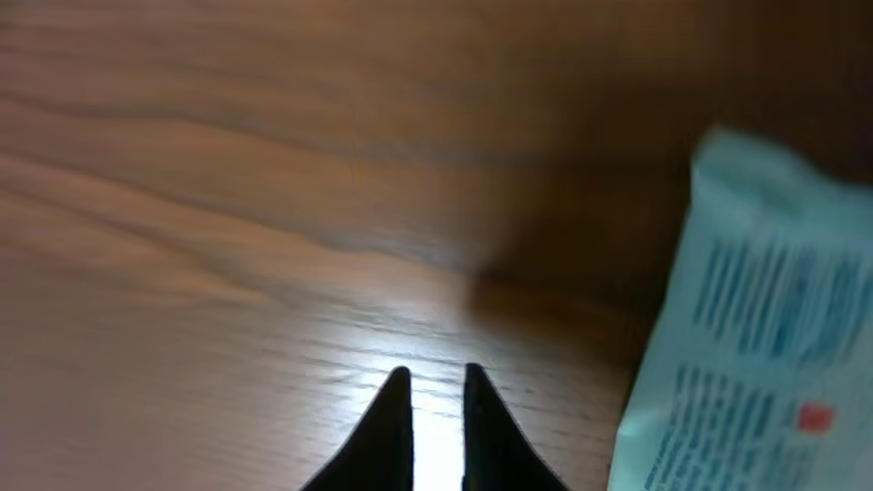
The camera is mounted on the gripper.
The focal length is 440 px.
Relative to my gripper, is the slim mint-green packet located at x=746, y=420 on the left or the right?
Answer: Right
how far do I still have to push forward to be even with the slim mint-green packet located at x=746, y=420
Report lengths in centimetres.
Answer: 0.7 centimetres
